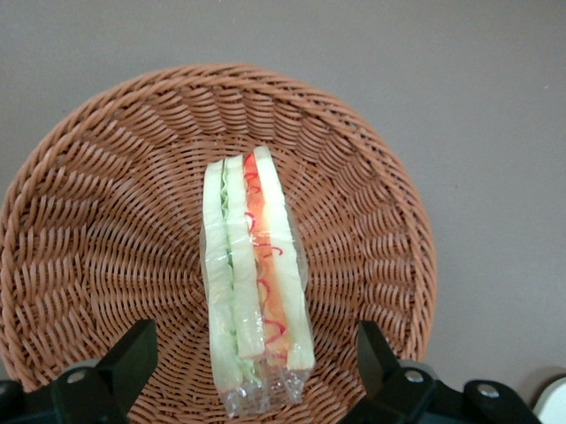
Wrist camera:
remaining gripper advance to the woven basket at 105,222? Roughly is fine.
about 0.11 m
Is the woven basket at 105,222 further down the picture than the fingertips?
no
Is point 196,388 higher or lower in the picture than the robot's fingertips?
lower
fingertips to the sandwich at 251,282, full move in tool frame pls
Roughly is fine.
0.00 m to the left / 0.02 m up / 0.00 m forward
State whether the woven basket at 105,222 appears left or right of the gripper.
left
